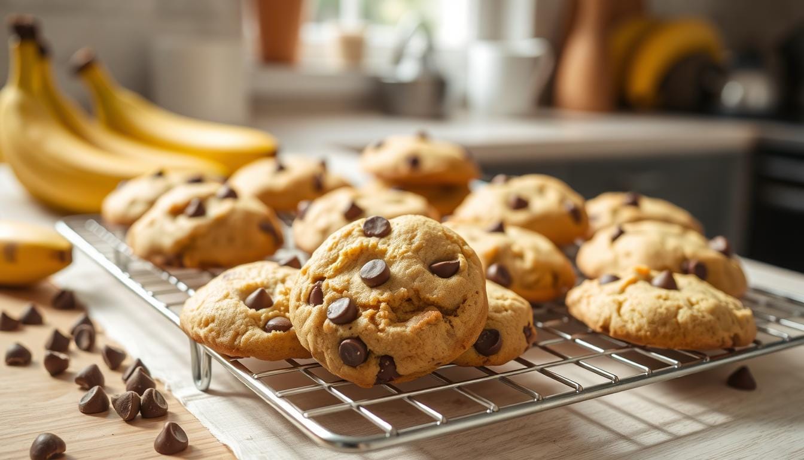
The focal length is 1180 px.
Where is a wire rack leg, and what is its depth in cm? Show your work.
Position in the image: (200, 366)
Edges: (192, 339), (205, 391)
Apparent size = sqrt((205 - 192)**2 + (391 - 339)**2) = 54 px
Actual size ~ 2.1 cm
Depth = focal length * actual size / apparent size = 1180 * 2.1 / 54 = 45.9 cm
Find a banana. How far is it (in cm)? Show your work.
Position in the image: (168, 123)
Edges: (76, 72), (271, 154)
Apparent size = sqrt((271 - 76)**2 + (154 - 72)**2) = 212 px
Actual size ~ 15.4 cm
Depth = focal length * actual size / apparent size = 1180 * 15.4 / 212 = 85.7 cm
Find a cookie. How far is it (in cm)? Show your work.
Position in the image: (390, 299)
Edges: (294, 321), (483, 280)
Apparent size = sqrt((483 - 294)**2 + (321 - 280)**2) = 193 px
Actual size ~ 7.1 cm
Depth = focal length * actual size / apparent size = 1180 * 7.1 / 193 = 43.4 cm
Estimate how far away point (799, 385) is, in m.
0.486
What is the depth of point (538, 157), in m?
1.067
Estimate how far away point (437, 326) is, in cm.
42.5
